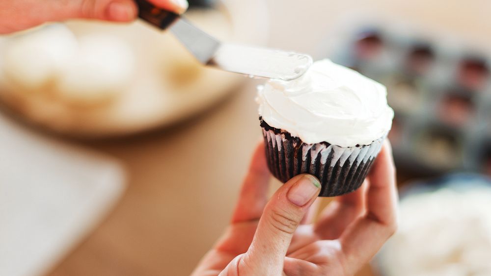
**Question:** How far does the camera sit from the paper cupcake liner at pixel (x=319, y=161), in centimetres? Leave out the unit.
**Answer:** 34.1

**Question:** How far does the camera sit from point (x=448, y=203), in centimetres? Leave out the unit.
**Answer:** 48.2

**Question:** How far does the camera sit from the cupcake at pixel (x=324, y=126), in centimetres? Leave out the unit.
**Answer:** 32.7

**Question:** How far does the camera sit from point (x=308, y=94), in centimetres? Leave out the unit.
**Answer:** 33.5

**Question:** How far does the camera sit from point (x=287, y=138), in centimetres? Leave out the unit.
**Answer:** 33.7

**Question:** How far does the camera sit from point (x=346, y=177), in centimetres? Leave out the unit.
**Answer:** 35.7

